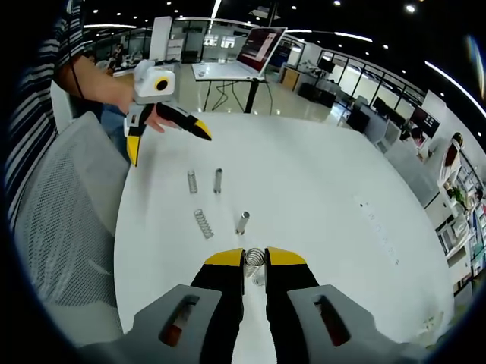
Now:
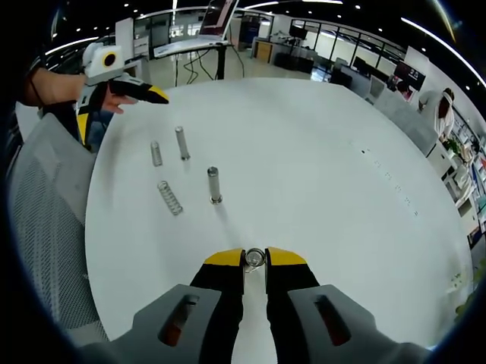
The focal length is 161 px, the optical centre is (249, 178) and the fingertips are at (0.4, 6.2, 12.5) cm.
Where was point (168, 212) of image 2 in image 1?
[201, 235]
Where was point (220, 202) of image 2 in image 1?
[242, 234]
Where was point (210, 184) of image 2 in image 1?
[239, 221]
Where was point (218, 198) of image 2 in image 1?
[242, 231]
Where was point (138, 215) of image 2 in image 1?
[174, 232]
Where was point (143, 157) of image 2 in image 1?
[179, 181]
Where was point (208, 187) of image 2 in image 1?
[234, 220]
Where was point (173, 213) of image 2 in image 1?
[205, 236]
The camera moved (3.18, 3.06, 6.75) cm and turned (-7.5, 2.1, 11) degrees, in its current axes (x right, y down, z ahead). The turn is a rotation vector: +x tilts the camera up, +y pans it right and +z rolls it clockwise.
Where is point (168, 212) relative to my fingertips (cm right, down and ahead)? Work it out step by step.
Same point in image 1: (201, 235)
Lens distortion: too large to triangulate
Depth by eye: about 18.5 cm
Right of the camera: about -10.4 cm
Down from the camera: about 4.4 cm
From the fingertips = (right, down, depth) - fingertips = (-10.4, 4.4, 18.5) - (0.4, 6.2, 12.5) = (-10.8, -1.8, 6.0) cm
Between the fingers? no
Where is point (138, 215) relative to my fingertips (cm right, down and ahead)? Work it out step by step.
Same point in image 1: (174, 232)
Lens distortion: too large to triangulate
Depth by eye: about 17.4 cm
Right of the camera: about -14.8 cm
Down from the camera: about 4.9 cm
From the fingertips = (right, down, depth) - fingertips = (-14.8, 4.9, 17.4) - (0.4, 6.2, 12.5) = (-15.2, -1.3, 4.9) cm
Between the fingers? no
